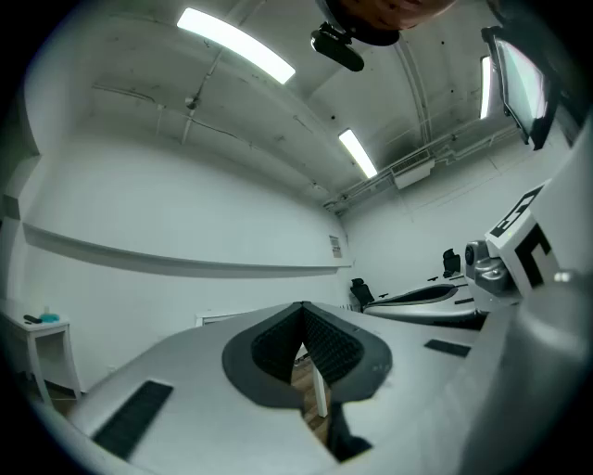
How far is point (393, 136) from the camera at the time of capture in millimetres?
1867

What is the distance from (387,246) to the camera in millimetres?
2727

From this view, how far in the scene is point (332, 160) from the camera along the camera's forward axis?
230.5 centimetres

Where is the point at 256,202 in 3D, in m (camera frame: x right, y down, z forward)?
(-0.576, -0.452, 1.876)

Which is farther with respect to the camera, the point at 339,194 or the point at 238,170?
the point at 339,194

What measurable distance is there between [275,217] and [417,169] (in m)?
2.690

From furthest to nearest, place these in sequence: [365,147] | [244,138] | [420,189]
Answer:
[420,189] → [365,147] → [244,138]

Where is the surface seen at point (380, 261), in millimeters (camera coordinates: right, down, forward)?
(1823, 575, 2793)

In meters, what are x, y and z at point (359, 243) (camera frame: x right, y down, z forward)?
(1.499, 0.203, 3.191)

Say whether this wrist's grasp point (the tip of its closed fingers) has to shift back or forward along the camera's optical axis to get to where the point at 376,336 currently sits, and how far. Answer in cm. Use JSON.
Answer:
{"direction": "back", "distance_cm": 5.8}

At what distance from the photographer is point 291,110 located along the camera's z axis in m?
1.467

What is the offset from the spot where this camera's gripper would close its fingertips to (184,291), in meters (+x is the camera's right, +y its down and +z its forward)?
(-1.065, 0.479, 0.940)

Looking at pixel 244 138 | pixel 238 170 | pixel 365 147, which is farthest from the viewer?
pixel 365 147

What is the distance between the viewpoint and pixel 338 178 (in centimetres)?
273.4

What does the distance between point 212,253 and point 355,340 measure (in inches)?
58.53

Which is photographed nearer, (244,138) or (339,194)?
(244,138)

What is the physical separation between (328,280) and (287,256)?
1.146 m

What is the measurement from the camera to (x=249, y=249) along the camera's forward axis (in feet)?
5.133

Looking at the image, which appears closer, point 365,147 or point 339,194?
point 365,147

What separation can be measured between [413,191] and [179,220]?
3953 mm

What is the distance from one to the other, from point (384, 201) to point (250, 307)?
3318 millimetres

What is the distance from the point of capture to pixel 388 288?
2567 millimetres

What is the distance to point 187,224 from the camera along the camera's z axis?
1.163 meters

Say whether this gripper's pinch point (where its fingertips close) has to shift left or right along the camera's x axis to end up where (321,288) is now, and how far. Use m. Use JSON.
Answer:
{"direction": "right", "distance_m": 0.426}

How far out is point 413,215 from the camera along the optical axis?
240.9 centimetres

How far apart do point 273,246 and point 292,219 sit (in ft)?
2.171

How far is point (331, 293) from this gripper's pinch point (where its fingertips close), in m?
2.705
